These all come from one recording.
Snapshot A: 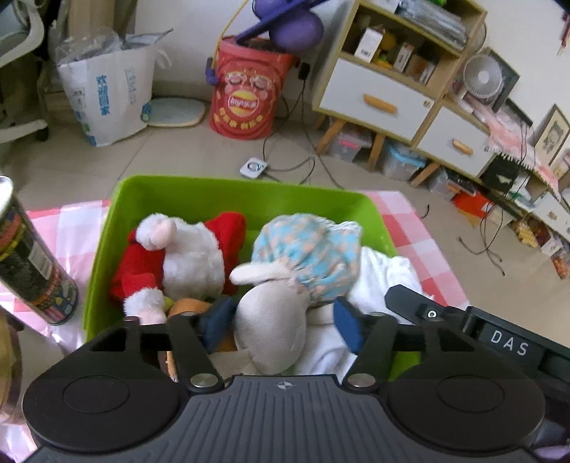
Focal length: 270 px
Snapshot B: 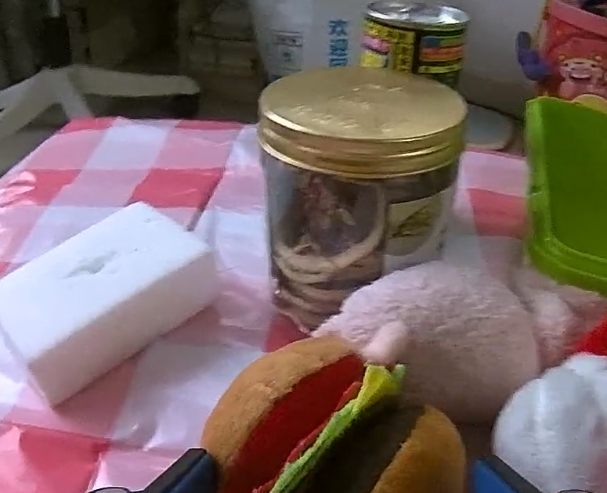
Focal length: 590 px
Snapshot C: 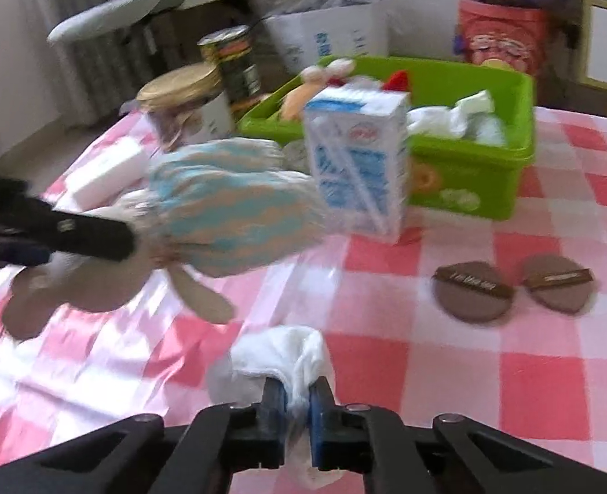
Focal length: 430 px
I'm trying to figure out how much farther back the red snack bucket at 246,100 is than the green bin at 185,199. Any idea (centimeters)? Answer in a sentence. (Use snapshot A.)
The distance from the camera to the red snack bucket at 246,100 minus the distance to the green bin at 185,199 comes out to 54.4 cm.
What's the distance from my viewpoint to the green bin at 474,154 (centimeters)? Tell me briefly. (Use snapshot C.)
The depth of the green bin at 474,154 is 28.4 cm.
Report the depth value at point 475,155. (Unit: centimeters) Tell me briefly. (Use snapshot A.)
Looking through the camera, point 475,155 is about 81.8 cm away.
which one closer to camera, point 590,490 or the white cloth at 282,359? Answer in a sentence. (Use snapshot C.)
Of the white cloth at 282,359 and point 590,490, the one nearer the lens is point 590,490.
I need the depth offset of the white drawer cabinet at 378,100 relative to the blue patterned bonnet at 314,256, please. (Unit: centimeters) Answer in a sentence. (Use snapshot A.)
The range offset of the white drawer cabinet at 378,100 beyond the blue patterned bonnet at 314,256 is 54.3 cm.
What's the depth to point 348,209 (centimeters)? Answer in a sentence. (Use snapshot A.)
Relative to the camera, point 348,209 sits at a depth of 28.0 cm.
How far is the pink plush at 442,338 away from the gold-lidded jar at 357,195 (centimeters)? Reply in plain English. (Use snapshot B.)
Straight-line distance, the pink plush at 442,338 to the gold-lidded jar at 357,195: 5.9 cm.
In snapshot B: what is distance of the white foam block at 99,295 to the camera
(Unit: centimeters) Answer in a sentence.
By my estimate, the white foam block at 99,295 is 24.1 cm from the camera.
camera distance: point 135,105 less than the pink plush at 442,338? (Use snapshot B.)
No
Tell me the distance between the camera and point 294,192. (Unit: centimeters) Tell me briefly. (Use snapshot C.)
Looking through the camera, point 294,192 is about 19.8 cm away.
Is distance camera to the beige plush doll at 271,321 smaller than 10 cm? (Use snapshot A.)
No
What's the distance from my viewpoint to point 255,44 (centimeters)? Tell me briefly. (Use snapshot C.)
Point 255,44 lies at roughly 141.3 cm from the camera.
